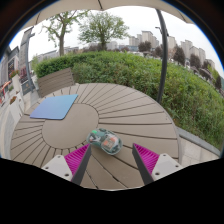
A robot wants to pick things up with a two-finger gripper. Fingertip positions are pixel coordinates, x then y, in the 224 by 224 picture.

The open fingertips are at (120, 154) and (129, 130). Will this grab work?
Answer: No

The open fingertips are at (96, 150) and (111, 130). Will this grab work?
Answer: Yes

